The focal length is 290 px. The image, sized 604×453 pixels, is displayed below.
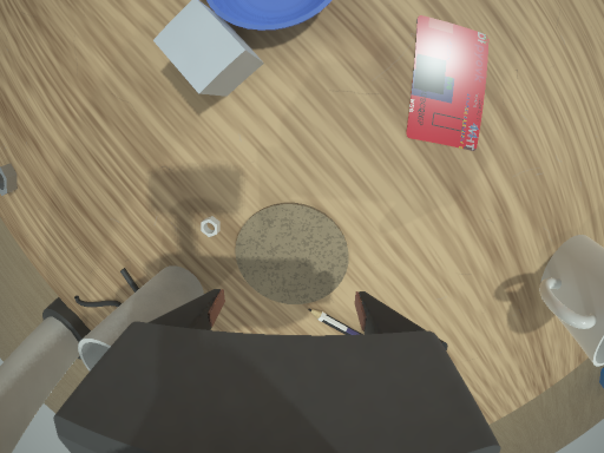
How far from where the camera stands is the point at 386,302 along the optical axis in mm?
226

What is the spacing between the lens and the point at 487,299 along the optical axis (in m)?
0.218

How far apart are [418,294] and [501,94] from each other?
0.553 ft

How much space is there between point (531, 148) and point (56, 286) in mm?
514

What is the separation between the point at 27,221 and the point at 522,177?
1.642 ft

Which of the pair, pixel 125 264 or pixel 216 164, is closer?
pixel 216 164

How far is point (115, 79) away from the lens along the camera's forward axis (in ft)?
0.564

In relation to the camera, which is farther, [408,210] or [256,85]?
[408,210]

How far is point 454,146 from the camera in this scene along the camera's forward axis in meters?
0.173

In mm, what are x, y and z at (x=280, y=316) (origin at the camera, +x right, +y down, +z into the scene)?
(-19, 78, 241)

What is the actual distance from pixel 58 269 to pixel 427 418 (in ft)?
1.237

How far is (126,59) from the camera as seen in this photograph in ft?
0.543

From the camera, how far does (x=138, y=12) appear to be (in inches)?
5.91

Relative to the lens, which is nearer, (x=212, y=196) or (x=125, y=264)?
(x=212, y=196)

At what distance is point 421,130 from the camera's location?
0.171 meters

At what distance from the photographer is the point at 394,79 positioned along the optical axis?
161 millimetres

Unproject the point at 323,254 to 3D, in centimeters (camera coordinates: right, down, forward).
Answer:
(1.6, 2.0, 20.9)
